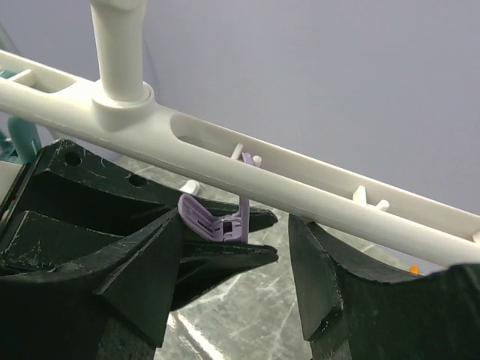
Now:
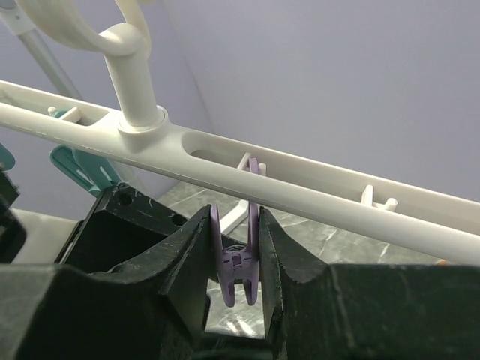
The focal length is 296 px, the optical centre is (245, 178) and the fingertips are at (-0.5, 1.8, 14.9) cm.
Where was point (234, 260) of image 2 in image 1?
[224, 231]
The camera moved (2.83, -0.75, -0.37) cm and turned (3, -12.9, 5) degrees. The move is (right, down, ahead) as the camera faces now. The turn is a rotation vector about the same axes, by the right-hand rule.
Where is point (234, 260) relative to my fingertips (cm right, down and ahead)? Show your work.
Match in image 1: (224, 231)
Lens distortion: small
With the camera's turn undone = (224, 231) rotated by (-3, 12.9, -5) degrees = (297, 247)
Parallax in x = 297 - 234 = 63 px
Pixels from centre = 297 - 245 = 52 px
Depth = (focal length · move right - pixels from centre · move ahead) / parallax = (296 · 2.83 - 52 · (-0.37)) / 63 = (837.68 - (-19.24)) / 63 = 856.92 / 63 = 13.6 cm
Right of the camera = (x - centre x) · depth / focal length = (234 - 245) · 13.6 / 296 = -0.5 cm
Down from the camera = (y - centre y) · depth / focal length = (260 - 178) · 13.6 / 296 = 3.8 cm
Offset = (right, down, depth) - fingertips = (-0.5, 3.8, 13.6) - (-0.5, 1.8, 14.9) = (0.0, 2.0, -1.3) cm
Between the fingers? yes
